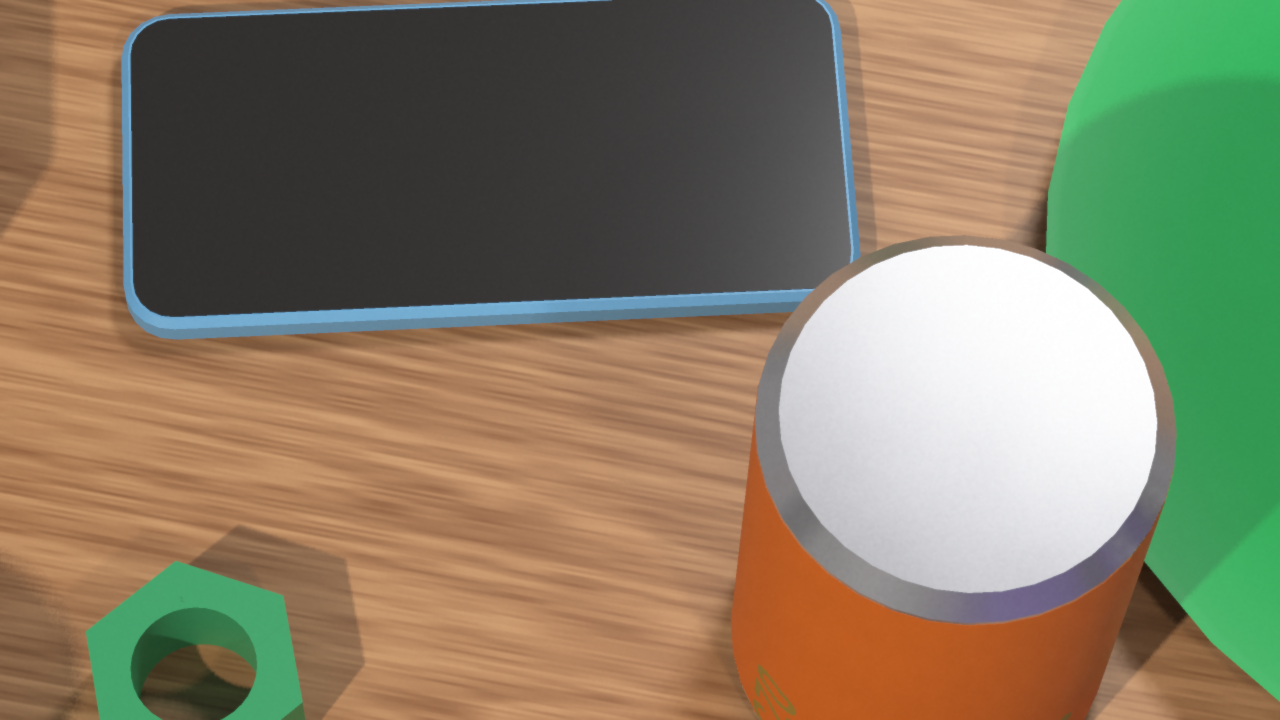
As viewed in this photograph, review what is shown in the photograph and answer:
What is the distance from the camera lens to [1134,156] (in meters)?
0.864

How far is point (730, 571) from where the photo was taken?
841 mm

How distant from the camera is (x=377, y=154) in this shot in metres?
0.868

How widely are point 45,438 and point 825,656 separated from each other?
0.592 ft

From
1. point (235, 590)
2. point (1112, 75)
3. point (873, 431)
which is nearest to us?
point (873, 431)

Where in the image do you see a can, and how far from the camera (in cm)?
(948, 489), 73.0 cm

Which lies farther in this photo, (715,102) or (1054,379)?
(715,102)

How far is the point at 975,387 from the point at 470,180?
0.164 meters

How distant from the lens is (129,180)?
2.837 feet

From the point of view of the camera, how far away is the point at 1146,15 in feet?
2.867

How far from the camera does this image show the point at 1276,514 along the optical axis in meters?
0.837

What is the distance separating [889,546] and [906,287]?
0.162 ft

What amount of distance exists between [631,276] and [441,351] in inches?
1.64

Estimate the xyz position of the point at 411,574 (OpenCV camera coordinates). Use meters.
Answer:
(-0.045, 0.043, 0.839)

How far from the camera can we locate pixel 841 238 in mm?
863

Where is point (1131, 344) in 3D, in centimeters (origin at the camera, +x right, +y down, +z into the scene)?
(8.6, -0.3, 74.2)

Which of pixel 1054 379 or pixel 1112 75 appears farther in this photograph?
pixel 1112 75

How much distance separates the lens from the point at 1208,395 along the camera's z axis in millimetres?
847
